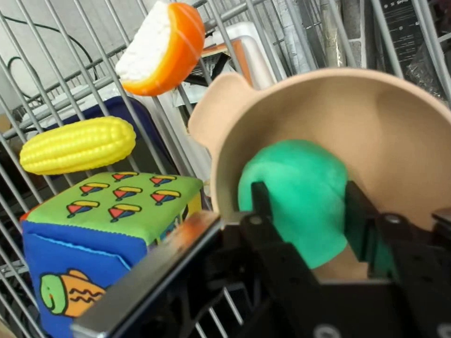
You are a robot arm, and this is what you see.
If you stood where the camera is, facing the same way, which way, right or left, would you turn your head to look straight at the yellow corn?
left

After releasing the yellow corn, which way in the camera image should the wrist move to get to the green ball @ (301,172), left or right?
right

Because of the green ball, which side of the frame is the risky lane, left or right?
right

